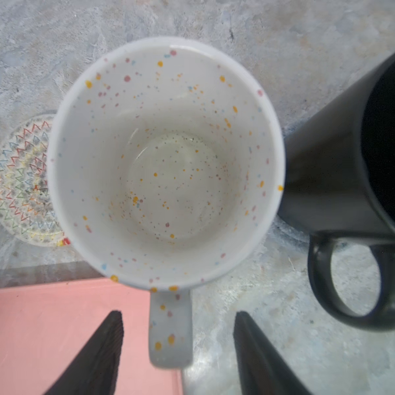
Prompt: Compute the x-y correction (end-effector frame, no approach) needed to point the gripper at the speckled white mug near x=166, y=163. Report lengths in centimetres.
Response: Left: 0.7cm / up: 3.2cm

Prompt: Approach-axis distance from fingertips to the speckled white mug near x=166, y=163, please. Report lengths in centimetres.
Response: 10.4cm

